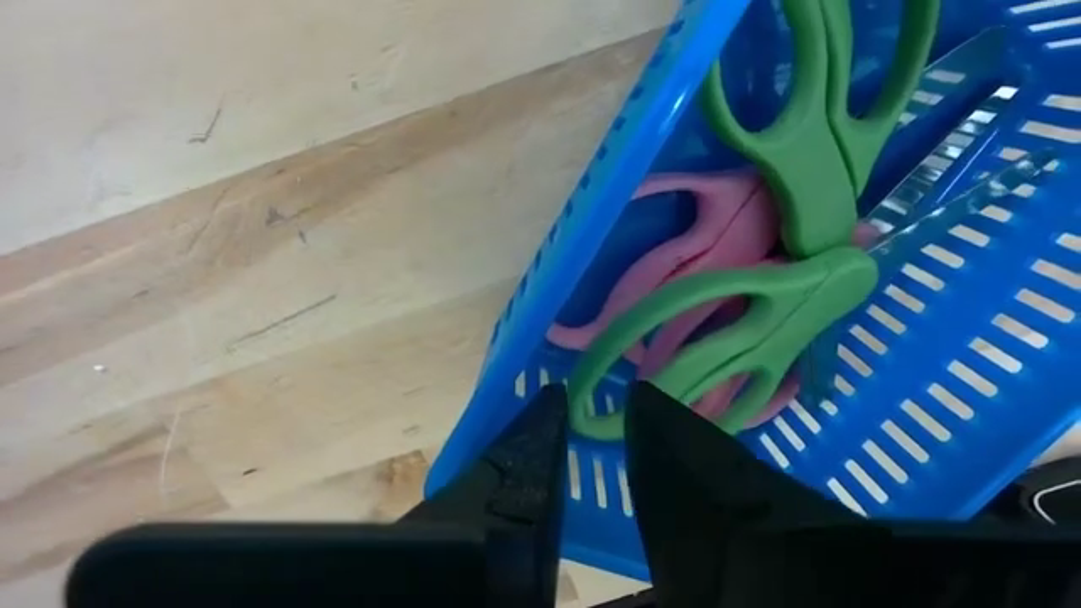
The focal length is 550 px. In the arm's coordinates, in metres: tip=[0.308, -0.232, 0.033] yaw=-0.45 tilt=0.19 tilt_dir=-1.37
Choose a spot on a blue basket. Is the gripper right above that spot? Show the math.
Blue basket: pixel (955, 399)
Going straight down, the gripper lands at: (570, 322)
Gap right in the picture ≈ 0.087 m
Gap up in the picture ≈ -0.010 m
Picture right, in the arm's axes = (cos(yaw), sin(yaw)) = (cos(-0.45), sin(-0.45)) = (0.900, -0.435)
Picture up, in the arm's axes = (-sin(yaw), cos(yaw)) = (0.435, 0.900)
Move = gap right × picture right + gap up × picture up = 0.087 × (0.900, -0.435) + (-0.010) × (0.435, 0.900) = (0.074, -0.047) m
New position = tip + move = (0.308, -0.232) + (0.074, -0.047) = (0.382, -0.279) m
Length of the move = √(0.074² + (-0.047)²) = 0.088 m
Lined up (within 0.02 m)? 0.088 ≥ 0.02, so no
